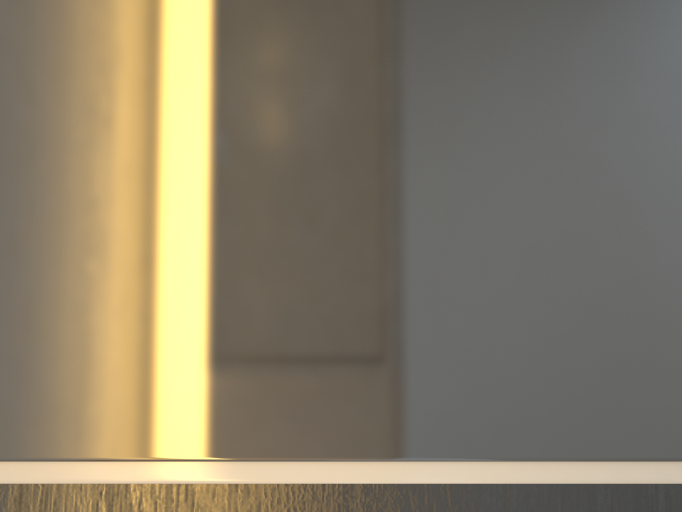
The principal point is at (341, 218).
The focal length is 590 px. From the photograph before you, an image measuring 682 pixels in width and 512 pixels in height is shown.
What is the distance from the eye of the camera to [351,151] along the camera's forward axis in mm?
248

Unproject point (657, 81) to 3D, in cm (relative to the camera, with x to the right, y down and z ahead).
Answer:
(13, -6, 25)

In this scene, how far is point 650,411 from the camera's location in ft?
0.79

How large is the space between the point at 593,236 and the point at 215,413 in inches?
6.8

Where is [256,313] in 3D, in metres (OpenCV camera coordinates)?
(-0.03, 0.04, 0.24)

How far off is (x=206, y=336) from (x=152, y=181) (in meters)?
0.07

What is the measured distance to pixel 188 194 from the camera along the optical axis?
0.81 feet

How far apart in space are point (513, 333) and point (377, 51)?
13 centimetres

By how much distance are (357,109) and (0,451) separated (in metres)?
0.20

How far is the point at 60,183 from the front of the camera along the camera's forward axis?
25cm

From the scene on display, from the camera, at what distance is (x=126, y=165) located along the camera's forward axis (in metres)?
0.25

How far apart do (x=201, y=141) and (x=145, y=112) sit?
27mm

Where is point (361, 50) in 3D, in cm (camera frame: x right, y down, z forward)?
(1, -7, 25)

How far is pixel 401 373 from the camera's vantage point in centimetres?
24

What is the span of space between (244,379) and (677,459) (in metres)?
0.18

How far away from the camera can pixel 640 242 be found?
0.25m

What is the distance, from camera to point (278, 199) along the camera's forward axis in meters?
0.25

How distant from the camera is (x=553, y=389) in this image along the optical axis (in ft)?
0.79
